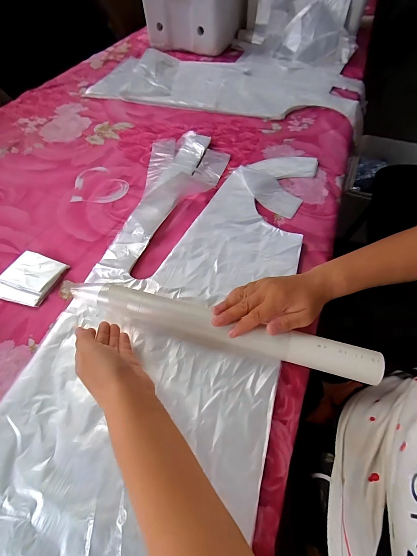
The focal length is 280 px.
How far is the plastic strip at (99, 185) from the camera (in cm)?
58.5
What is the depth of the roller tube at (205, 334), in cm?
35.9
